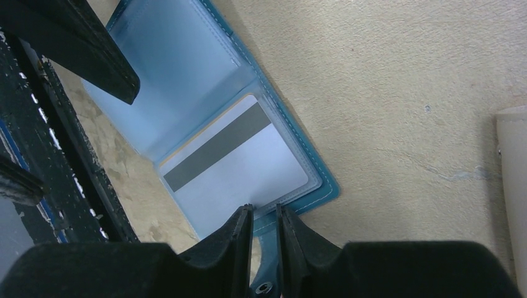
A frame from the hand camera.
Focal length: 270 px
sideways offset the card holder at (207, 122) vs gripper
(in centimeters) Answer in a sentence.
Answer:
The side-to-side move that centers the gripper on the card holder is 3.1 cm to the left.
How far must you still advance to be level with the card holder in centimeters? Answer in a sentence.
Answer:
Along where the gripper points, the separation between its tips and the card holder is 4.0 cm.
